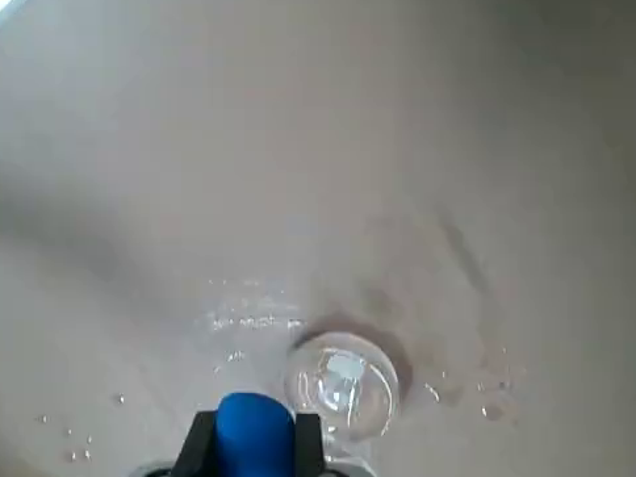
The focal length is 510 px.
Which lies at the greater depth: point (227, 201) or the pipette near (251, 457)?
point (227, 201)
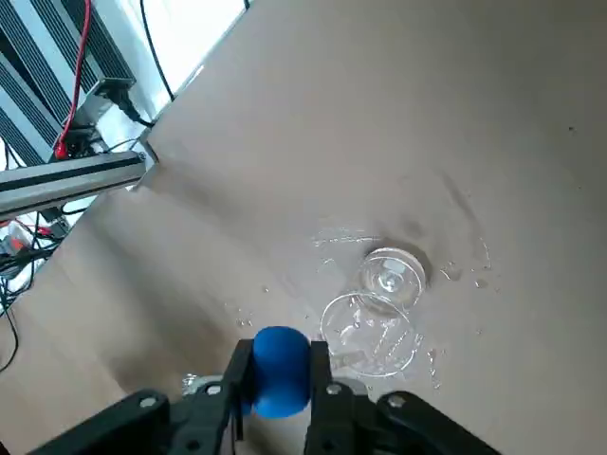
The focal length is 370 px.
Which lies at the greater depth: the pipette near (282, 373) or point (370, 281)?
point (370, 281)
